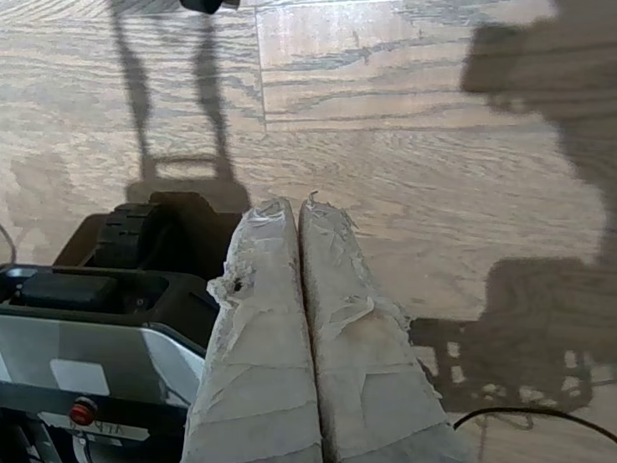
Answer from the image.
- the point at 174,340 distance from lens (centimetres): 42
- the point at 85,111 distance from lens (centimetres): 63
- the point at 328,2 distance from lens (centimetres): 52
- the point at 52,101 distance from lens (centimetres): 63
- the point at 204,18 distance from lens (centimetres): 55
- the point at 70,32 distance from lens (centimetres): 58
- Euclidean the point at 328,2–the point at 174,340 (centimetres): 35
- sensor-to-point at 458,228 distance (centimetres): 62
